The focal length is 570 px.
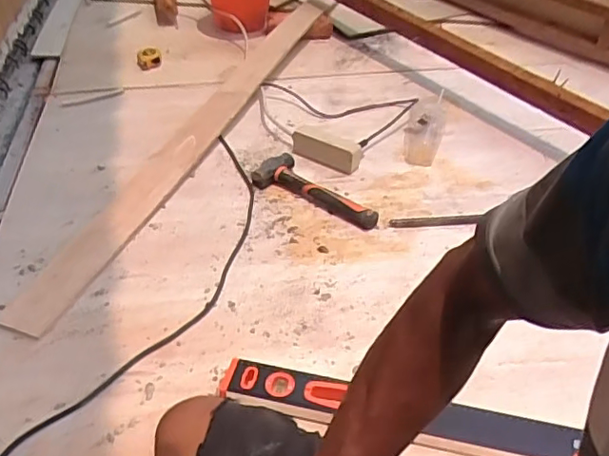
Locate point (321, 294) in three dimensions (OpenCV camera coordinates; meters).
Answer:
(0.028, 0.111, 0.963)

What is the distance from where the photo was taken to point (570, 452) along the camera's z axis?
72.3 centimetres

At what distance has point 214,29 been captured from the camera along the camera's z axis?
153.2cm

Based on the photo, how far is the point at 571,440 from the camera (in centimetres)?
73.8

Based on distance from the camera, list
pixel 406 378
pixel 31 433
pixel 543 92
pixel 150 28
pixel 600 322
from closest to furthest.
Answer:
pixel 600 322, pixel 406 378, pixel 31 433, pixel 543 92, pixel 150 28

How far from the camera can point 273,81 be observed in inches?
55.48

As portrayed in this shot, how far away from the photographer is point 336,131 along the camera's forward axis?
129.1 centimetres

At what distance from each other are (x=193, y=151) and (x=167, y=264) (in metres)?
0.300

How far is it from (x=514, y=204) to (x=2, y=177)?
3.504ft

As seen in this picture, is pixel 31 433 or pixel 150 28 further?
pixel 150 28

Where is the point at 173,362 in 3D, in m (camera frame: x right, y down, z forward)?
(-0.192, 0.198, 0.844)

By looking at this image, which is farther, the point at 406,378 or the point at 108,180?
the point at 108,180

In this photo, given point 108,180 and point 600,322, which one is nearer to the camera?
point 600,322

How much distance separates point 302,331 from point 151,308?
242mm

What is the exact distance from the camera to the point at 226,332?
2.914ft

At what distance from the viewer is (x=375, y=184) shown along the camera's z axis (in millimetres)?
1204

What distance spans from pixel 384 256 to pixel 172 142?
0.517 metres

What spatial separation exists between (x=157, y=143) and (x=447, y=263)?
86.8cm

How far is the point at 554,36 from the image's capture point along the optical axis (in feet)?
5.361

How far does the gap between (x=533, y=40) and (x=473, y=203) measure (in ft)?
2.671

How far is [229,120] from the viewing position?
127.1 cm

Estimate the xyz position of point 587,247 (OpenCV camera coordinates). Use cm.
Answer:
(16.4, 1.1, 33.3)

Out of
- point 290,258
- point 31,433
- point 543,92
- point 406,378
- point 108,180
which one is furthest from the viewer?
point 543,92
